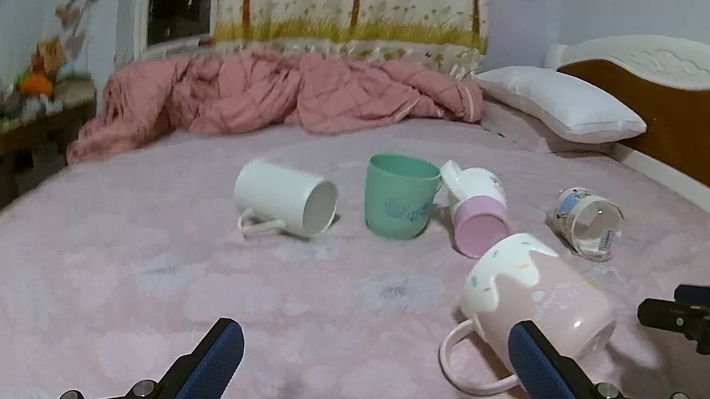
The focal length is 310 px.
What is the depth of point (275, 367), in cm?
19.2
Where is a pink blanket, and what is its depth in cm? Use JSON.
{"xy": [243, 93], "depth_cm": 88.7}
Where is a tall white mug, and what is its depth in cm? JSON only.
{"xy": [274, 196], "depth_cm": 34.4}
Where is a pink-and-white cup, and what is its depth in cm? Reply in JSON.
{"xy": [478, 210], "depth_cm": 31.8}
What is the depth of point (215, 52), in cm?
105.0
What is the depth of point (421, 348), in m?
0.215
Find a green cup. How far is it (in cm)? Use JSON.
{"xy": [402, 185], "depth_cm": 34.5}
